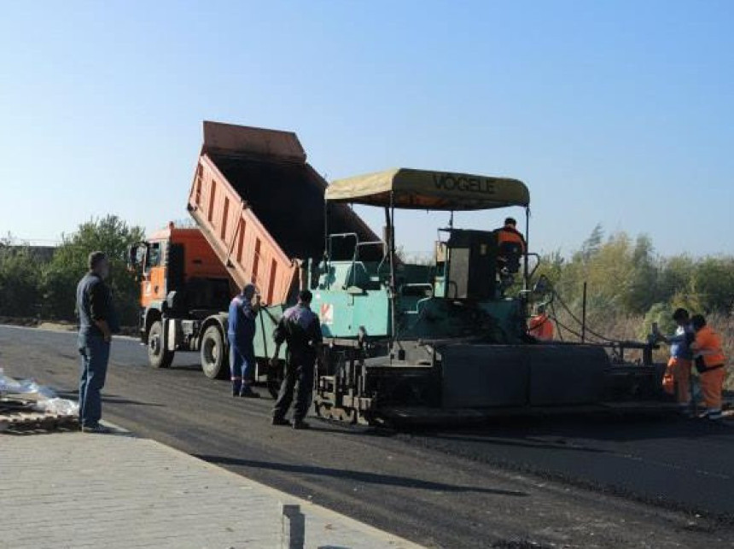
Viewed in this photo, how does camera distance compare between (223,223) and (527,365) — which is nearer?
(527,365)

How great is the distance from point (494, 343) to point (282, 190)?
5733 mm

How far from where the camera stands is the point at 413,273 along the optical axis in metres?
12.2

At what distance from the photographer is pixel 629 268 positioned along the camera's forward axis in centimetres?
2664

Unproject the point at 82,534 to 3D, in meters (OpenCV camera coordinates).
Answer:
(-1.64, 1.49, 5.21)

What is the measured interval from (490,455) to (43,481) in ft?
13.8

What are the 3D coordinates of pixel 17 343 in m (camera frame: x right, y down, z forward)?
(-9.47, 1.87, 24.50)

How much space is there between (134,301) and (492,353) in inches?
1311

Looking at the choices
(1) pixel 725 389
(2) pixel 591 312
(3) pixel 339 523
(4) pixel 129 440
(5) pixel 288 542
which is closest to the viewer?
(5) pixel 288 542

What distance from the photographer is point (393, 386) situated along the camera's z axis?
33.9 ft

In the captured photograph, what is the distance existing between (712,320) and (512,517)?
47.3ft

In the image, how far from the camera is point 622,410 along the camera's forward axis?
11242 mm

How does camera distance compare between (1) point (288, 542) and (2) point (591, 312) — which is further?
(2) point (591, 312)

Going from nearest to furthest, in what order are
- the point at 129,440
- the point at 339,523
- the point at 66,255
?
the point at 339,523, the point at 129,440, the point at 66,255

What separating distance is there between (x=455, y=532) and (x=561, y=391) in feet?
17.9

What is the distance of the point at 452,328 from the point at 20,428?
5.46 m

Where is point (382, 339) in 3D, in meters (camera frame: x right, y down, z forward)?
(0.20, 0.82, 11.48)

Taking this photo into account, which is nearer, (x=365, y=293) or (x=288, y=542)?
(x=288, y=542)

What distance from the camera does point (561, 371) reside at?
1116 cm

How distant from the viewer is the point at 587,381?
11.3 metres

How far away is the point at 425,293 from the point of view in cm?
1193

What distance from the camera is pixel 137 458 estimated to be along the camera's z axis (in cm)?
762

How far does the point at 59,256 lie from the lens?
4678cm
